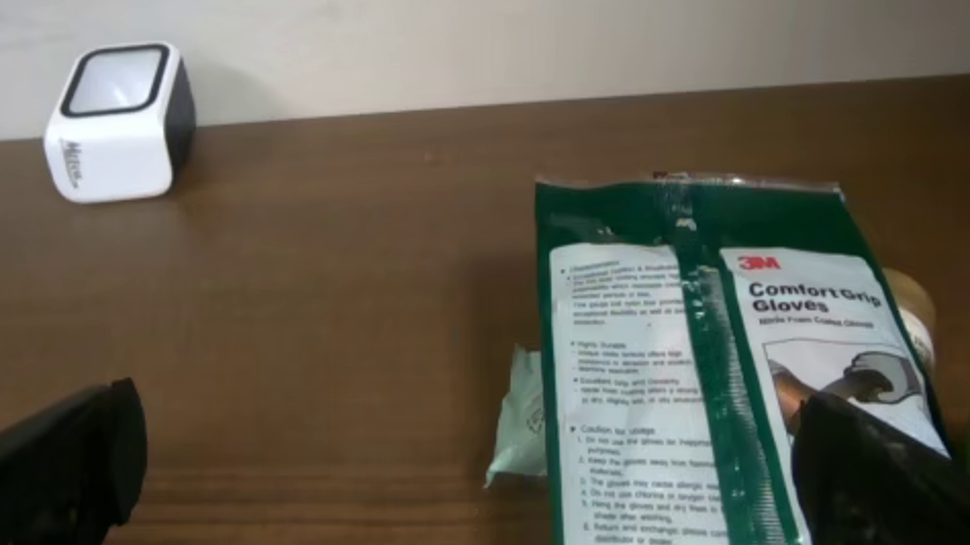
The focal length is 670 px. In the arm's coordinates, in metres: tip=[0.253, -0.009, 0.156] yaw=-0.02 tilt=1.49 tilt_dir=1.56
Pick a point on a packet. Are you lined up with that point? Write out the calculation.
Packet: pixel (717, 317)
Going straight down, the gripper lands: below the picture
Offset right in the picture ≈ 0.093 m
Offset up in the picture ≈ 0.132 m
Picture right, in the arm's axes = (cos(yaw), sin(yaw)) = (cos(-0.02), sin(-0.02)) = (1.000, -0.020)
Picture up, in the arm's axes = (-sin(yaw), cos(yaw)) = (0.020, 1.000)
Move = offset right × picture right + offset up × picture up = 0.093 × (1.000, -0.020) + 0.132 × (0.020, 1.000) = (0.096, 0.130) m
New position = tip + move = (0.253, -0.009) + (0.096, 0.130) = (0.349, 0.121) m
Length of the move = √(0.096² + 0.130²) = 0.162 m
Lined up (within 0.02 m)? 0.162 ≥ 0.02, so no
